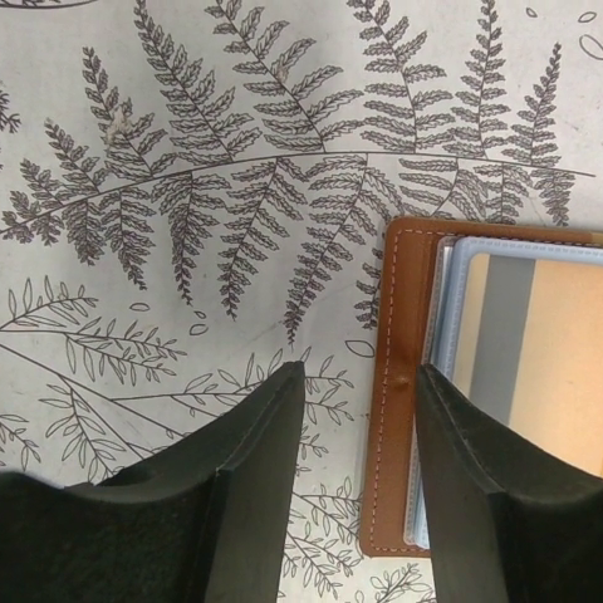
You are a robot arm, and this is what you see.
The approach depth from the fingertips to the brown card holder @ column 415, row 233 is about 32 mm.
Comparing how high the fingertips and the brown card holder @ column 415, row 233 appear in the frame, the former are lower.
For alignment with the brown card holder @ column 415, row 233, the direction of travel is right.
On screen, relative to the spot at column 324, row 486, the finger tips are higher.
